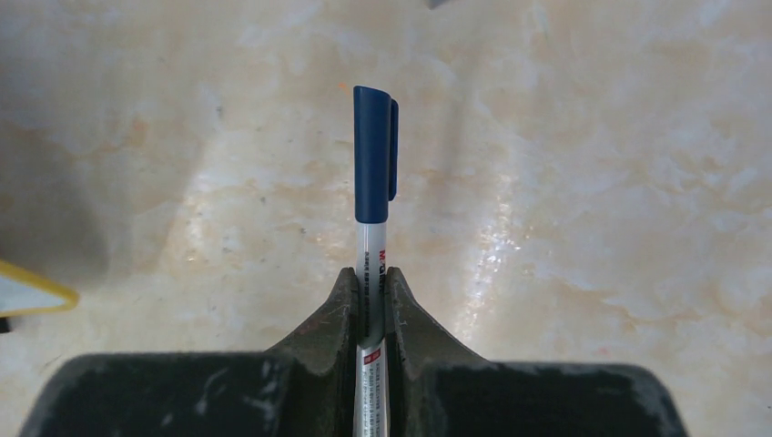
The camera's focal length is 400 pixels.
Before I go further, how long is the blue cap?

Roughly 40 mm.

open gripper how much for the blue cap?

I'd put it at 13 mm.

